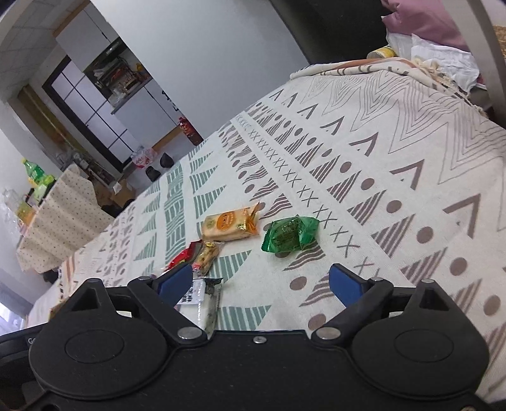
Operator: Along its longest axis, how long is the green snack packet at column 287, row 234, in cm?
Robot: 5.3
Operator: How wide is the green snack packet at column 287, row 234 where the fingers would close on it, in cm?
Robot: 3.4
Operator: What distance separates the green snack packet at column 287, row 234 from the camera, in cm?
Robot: 23.2
